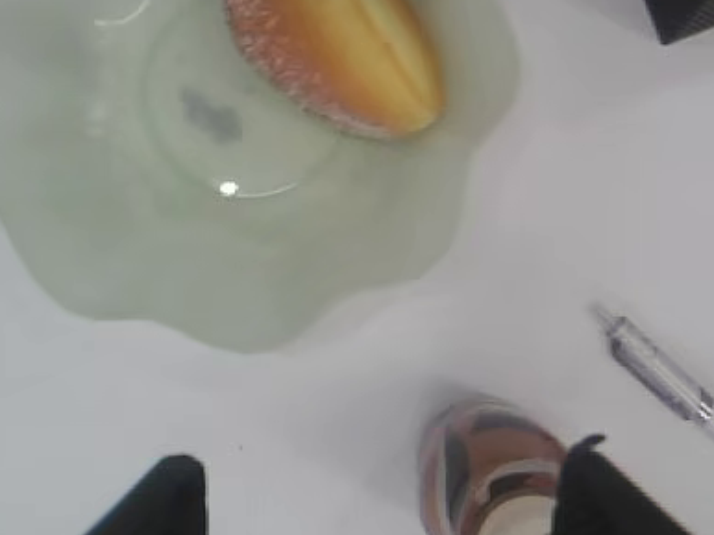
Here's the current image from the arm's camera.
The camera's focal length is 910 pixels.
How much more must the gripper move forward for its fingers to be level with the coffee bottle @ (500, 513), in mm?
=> 92
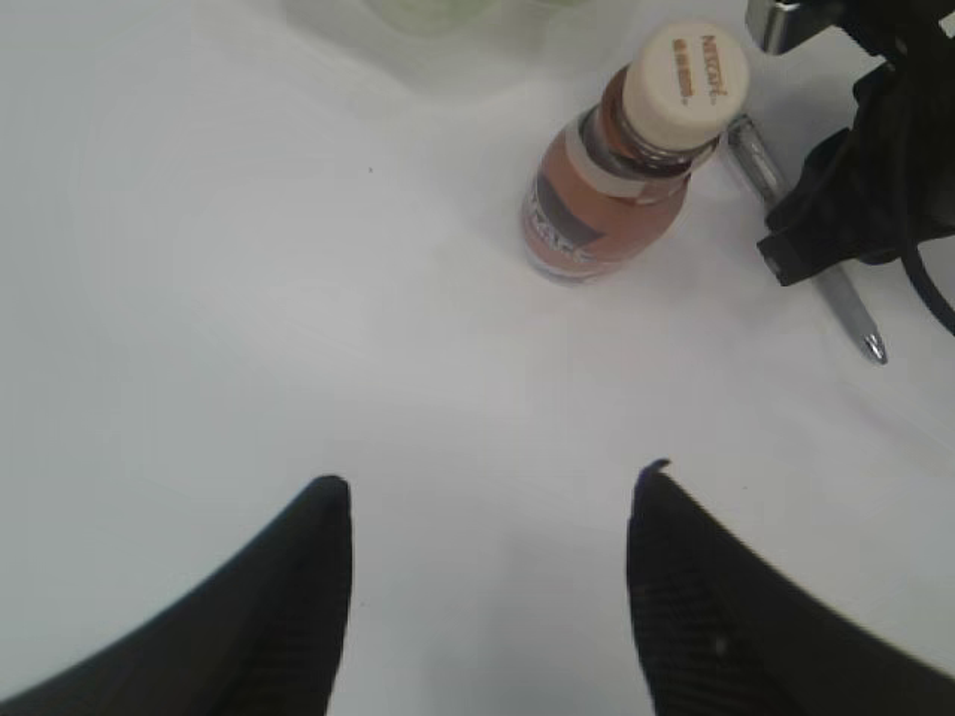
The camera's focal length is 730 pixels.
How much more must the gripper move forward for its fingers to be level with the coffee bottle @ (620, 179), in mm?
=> 141
